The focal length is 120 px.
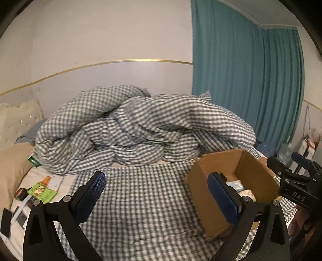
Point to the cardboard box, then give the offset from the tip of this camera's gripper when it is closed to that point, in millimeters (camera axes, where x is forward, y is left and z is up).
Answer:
(209,201), offset (163, -149, -143)

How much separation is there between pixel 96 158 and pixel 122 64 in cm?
103.8

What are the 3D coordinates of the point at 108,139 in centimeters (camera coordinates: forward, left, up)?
(56.5, 22.5, -0.8)

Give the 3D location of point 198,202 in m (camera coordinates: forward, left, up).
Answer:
(0.341, -0.135, -0.206)

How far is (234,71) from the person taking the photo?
1.404 meters

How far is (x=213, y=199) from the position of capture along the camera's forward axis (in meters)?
0.280

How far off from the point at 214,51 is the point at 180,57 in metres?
0.543

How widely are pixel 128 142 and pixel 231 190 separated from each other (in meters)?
0.538

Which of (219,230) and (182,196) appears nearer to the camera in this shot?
(219,230)

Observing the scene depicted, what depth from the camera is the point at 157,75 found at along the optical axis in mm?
1237

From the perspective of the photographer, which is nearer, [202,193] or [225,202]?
[225,202]

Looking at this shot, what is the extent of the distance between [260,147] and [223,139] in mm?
1592

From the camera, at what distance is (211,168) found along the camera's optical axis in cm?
46.4

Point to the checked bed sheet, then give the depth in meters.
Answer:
[144, 203], 0.413 meters

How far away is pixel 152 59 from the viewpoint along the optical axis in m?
1.143

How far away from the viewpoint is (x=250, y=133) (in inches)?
18.58

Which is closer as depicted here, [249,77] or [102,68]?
[102,68]

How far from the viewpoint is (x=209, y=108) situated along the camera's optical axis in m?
0.483

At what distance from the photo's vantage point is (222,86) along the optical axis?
149.7 centimetres
